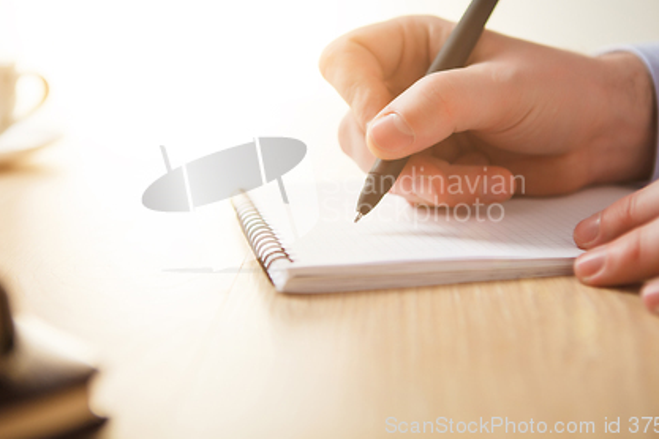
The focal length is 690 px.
Q: Find the depth of the open notebook @ [416, 239]. No need to be exact.
A: 11 in.
